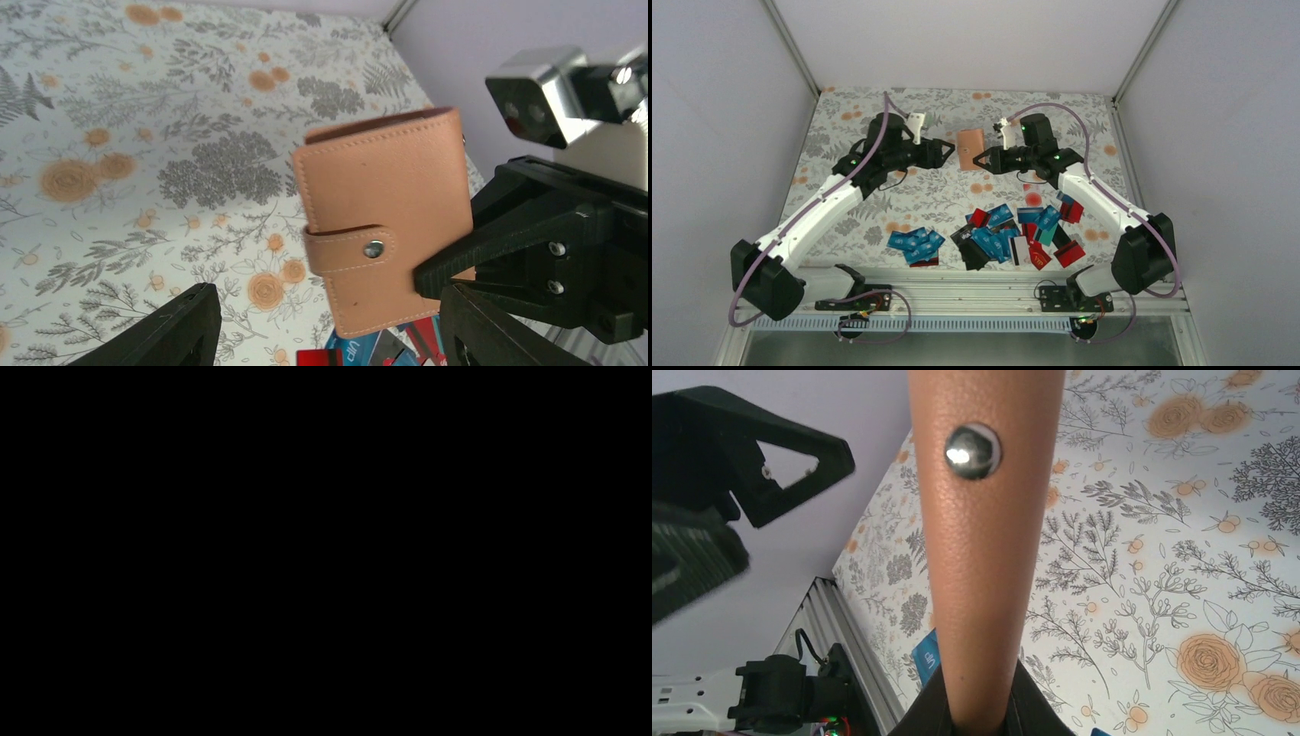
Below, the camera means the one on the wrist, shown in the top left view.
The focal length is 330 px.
Depth-wise, along the approach, the card holder @ (381, 221) lies in front of the fingers by 60 millimetres.
Relative to the jaws, the side-to-side position of the card holder @ (381, 221) is 24 millimetres to the right.
